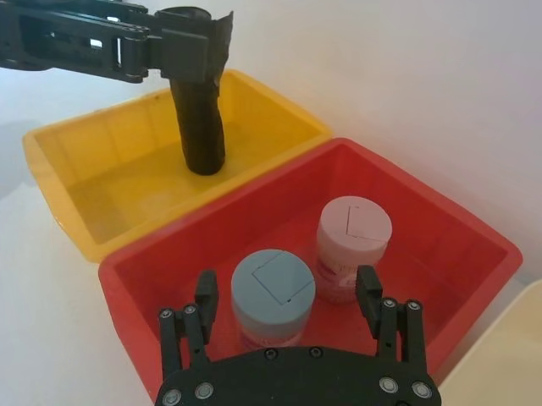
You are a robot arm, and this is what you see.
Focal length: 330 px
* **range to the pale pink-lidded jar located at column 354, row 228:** 23 centimetres
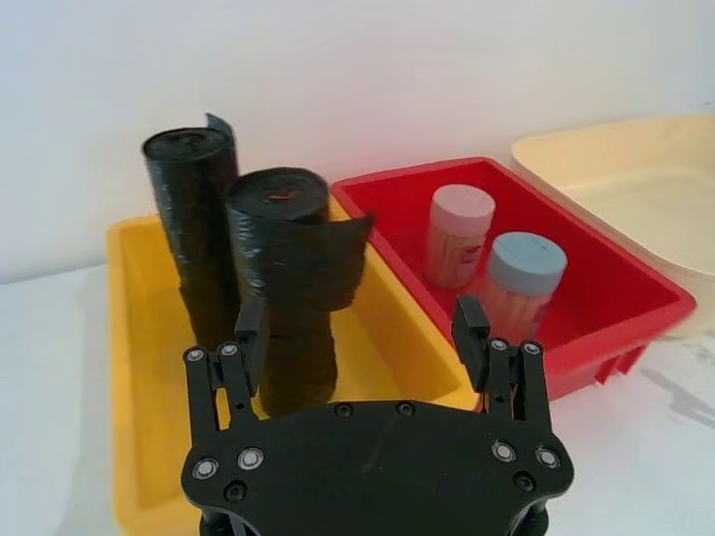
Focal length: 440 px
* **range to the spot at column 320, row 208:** 20 centimetres
